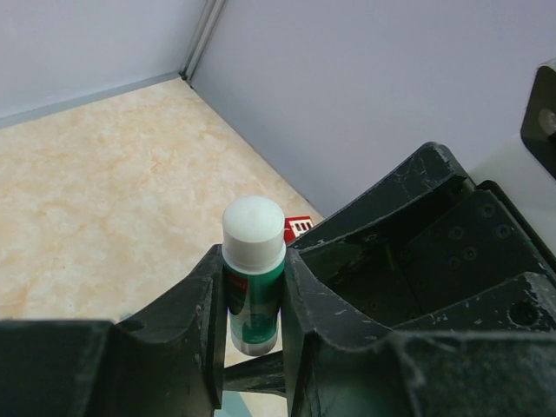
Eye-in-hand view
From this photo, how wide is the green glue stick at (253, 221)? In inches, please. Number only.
0.7
